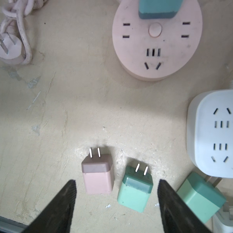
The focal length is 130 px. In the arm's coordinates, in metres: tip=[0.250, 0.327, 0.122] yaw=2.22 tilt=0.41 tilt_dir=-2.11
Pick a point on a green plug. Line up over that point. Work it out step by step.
Green plug: pixel (134, 189)
Going straight down, the gripper lands at: (127, 144)
Gap right in the picture ~ 0.012 m
Gap up in the picture ~ -0.050 m
Picture right, in the arm's axes = (cos(yaw), sin(yaw)) = (cos(2.22), sin(2.22)) = (-0.605, 0.797)
Picture up, in the arm's axes = (-sin(yaw), cos(yaw)) = (-0.797, -0.605)
Move = gap right * picture right + gap up * picture up = 0.012 * (-0.605, 0.797) + (-0.050) * (-0.797, -0.605) = (0.033, 0.040) m
Target = tip + move = (0.250, 0.327) + (0.033, 0.040) = (0.283, 0.367) m
Distance to move = sqrt(0.033**2 + 0.040**2) = 0.052 m
Lined up to begin with (within 0.02 m)? 0.052 >= 0.02, so no
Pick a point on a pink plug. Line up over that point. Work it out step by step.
Pink plug: pixel (97, 175)
Going straight down, the gripper lands at: (127, 144)
Gap right in the picture ~ -0.041 m
Gap up in the picture ~ -0.036 m
Picture right, in the arm's axes = (cos(yaw), sin(yaw)) = (cos(2.22), sin(2.22)) = (-0.605, 0.797)
Picture up, in the arm's axes = (-sin(yaw), cos(yaw)) = (-0.797, -0.605)
Move = gap right * picture right + gap up * picture up = -0.041 * (-0.605, 0.797) + (-0.036) * (-0.797, -0.605) = (0.053, -0.011) m
Target = tip + move = (0.250, 0.327) + (0.053, -0.011) = (0.303, 0.316) m
Distance to move = sqrt(0.053**2 + (-0.011)**2) = 0.054 m
Lined up to begin with (within 0.02 m)? 0.054 >= 0.02, so no
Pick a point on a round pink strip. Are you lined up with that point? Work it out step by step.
Round pink strip: pixel (155, 66)
Going straight down, the gripper lands at: (127, 144)
Gap right in the picture ~ 0.034 m
Gap up in the picture ~ 0.098 m
Picture right, in the arm's axes = (cos(yaw), sin(yaw)) = (cos(2.22), sin(2.22)) = (-0.605, 0.797)
Picture up, in the arm's axes = (-sin(yaw), cos(yaw)) = (-0.797, -0.605)
Move = gap right * picture right + gap up * picture up = 0.034 * (-0.605, 0.797) + 0.098 * (-0.797, -0.605) = (-0.099, -0.032) m
Target = tip + move = (0.250, 0.327) + (-0.099, -0.032) = (0.151, 0.295) m
Distance to move = sqrt((-0.099)**2 + (-0.032)**2) = 0.104 m
Lined up (within 0.02 m)? 0.104 >= 0.02, so no
